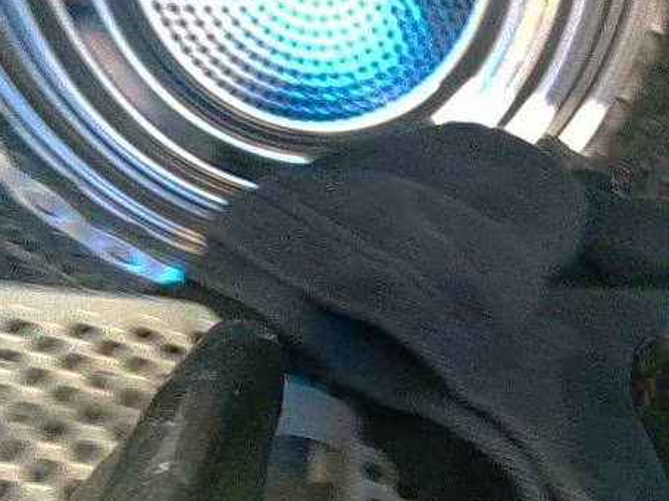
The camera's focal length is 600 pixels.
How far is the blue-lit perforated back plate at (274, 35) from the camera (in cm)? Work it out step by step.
Actual size ≈ 28.4 cm
Edges: (159, 35), (462, 35)
Size in pixels = 462 - 159 = 303 px
Depth = focal length × actual size / size in pixels = 600 × 28.4 / 303 = 56.2 cm
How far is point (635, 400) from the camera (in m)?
0.095
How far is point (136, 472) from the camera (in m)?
0.062
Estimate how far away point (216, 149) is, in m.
0.553
